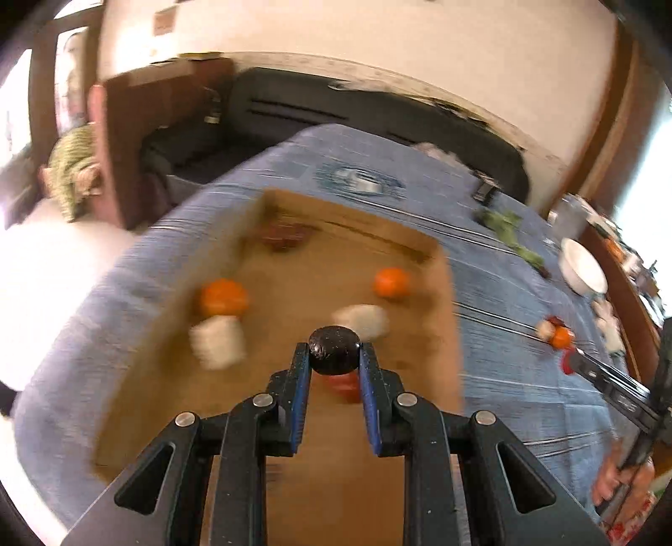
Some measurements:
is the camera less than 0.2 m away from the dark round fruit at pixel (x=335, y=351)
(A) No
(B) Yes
(B)
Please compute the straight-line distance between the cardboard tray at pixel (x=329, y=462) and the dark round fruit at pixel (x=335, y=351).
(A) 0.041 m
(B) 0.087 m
(B)
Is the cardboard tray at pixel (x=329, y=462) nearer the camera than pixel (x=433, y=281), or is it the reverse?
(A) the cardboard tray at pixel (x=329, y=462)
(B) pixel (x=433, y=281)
(A)
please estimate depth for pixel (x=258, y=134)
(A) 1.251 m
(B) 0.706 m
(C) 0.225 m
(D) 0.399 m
(A)
